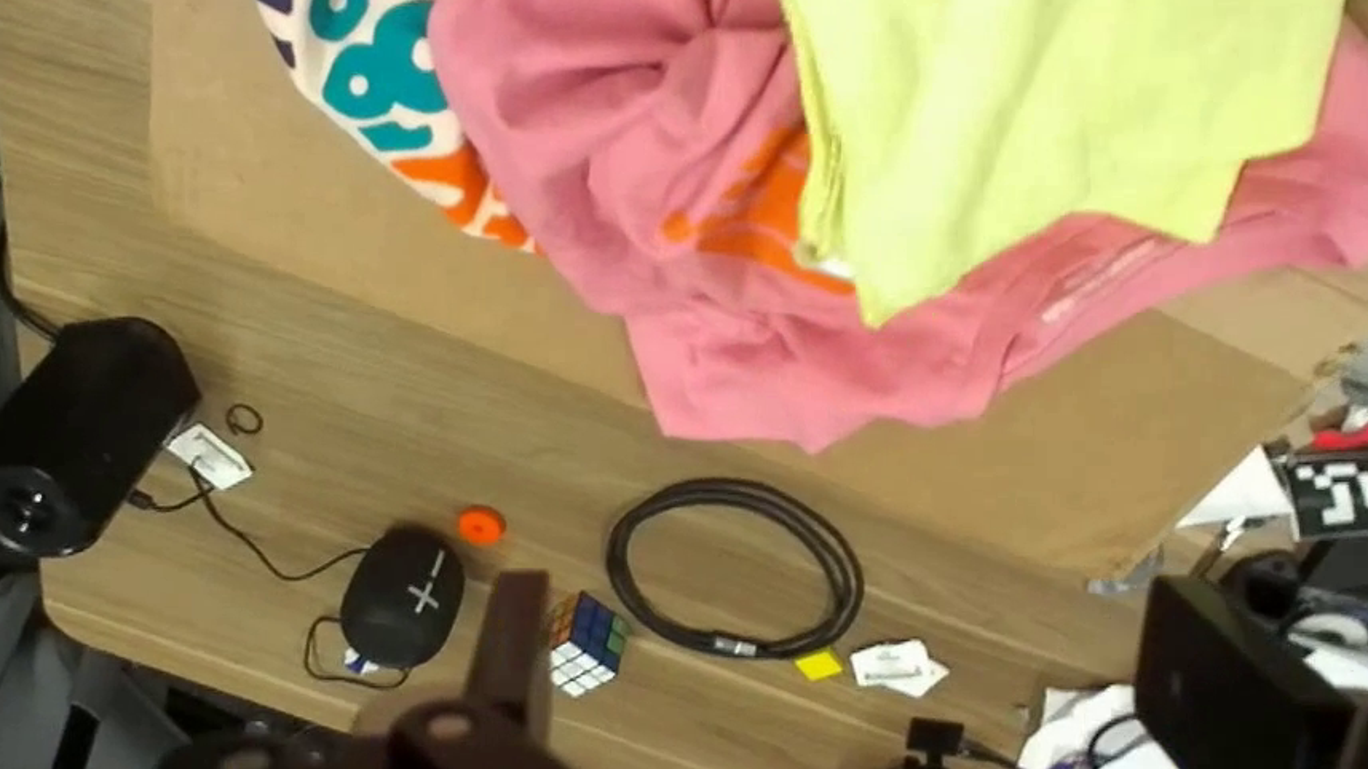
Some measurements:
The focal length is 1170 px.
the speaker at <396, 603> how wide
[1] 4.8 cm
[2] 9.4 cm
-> 2
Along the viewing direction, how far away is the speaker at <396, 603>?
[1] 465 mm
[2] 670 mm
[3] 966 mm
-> 3
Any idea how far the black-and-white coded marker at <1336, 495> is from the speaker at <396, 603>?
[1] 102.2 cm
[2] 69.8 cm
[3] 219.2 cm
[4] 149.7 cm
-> 2
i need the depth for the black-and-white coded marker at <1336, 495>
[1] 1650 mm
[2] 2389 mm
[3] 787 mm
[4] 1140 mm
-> 3
